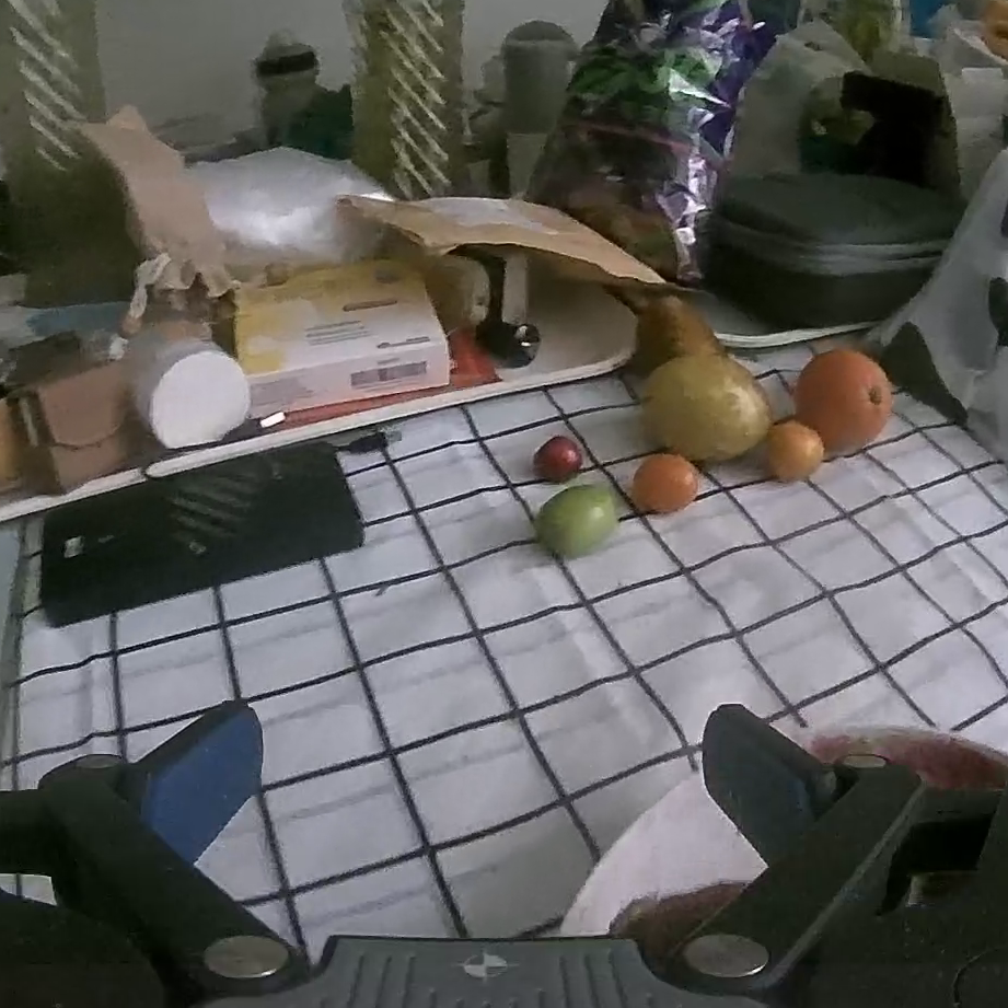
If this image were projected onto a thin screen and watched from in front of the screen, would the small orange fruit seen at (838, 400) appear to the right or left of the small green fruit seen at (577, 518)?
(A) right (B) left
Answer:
A
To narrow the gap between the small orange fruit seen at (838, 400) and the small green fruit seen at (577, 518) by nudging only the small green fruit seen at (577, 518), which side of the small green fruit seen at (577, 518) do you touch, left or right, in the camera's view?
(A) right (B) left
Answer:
B
